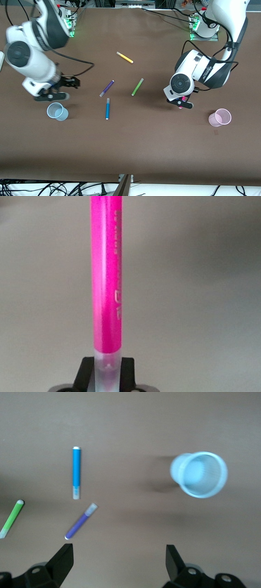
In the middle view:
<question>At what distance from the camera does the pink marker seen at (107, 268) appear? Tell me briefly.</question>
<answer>About 5.0 inches from the camera.</answer>
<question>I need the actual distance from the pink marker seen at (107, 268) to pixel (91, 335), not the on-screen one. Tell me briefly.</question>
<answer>Estimated: 11.0 inches.</answer>
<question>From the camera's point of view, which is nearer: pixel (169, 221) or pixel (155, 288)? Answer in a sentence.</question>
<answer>That's pixel (169, 221).</answer>
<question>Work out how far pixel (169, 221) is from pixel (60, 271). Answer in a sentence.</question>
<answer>That's roughly 5.9 inches.</answer>
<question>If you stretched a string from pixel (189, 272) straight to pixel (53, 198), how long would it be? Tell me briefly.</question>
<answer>Just about 6.5 inches.</answer>
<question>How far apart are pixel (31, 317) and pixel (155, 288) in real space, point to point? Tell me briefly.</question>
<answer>7.8 inches or so.</answer>
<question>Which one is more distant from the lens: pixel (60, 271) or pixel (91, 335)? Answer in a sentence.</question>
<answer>Pixel (91, 335) is deeper.</answer>
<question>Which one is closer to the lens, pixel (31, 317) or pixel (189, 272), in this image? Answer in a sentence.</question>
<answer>Pixel (189, 272) is closer to the camera.</answer>
